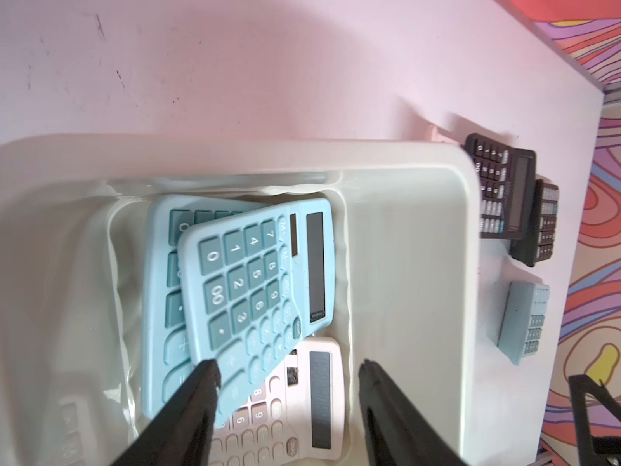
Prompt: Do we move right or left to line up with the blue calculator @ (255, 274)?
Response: left

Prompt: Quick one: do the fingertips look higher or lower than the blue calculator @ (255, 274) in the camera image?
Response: lower

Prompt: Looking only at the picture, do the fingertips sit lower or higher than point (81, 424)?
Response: higher

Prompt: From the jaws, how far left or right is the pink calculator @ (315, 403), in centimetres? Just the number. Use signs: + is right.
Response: 2.8

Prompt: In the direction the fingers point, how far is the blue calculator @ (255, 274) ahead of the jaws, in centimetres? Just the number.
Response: 8.5

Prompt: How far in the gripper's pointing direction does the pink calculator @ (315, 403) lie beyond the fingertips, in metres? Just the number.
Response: 0.091

